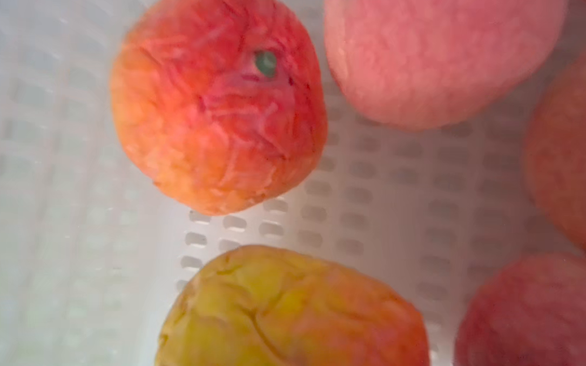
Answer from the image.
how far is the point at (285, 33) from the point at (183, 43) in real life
3.0 cm
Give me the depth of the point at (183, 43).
9.0 cm
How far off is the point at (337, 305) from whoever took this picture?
6.8 cm
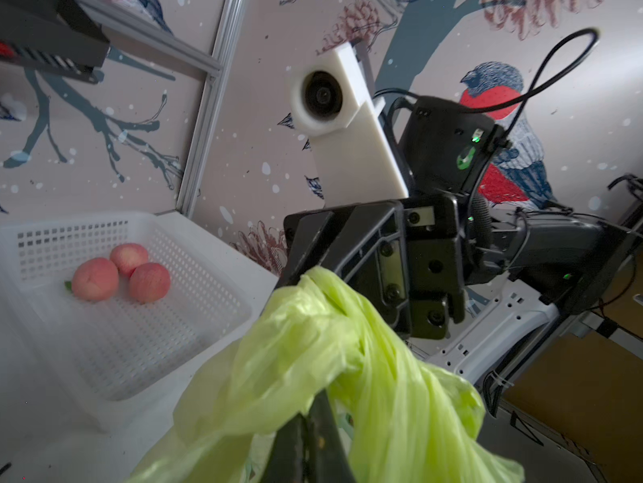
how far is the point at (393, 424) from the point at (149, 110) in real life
81.4 cm
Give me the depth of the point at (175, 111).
71.8 cm
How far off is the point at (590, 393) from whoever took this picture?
73.3 cm
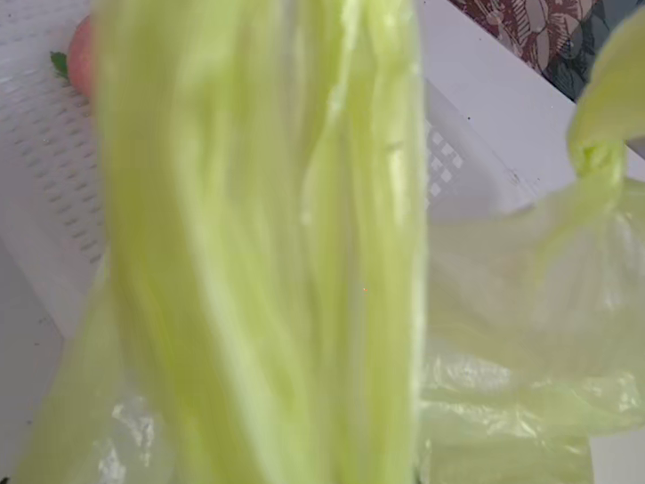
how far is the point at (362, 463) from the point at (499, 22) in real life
72.6 cm
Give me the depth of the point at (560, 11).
65.3 cm
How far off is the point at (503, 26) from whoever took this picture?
70.8 cm
